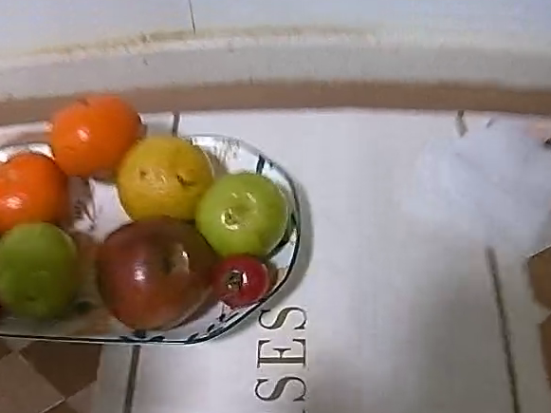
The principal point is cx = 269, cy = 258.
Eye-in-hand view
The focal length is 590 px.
> Report the vector from the camera to the dark red apple as three numbers in m, with axes x forward, y right, z down.
(0.307, -0.058, -0.003)
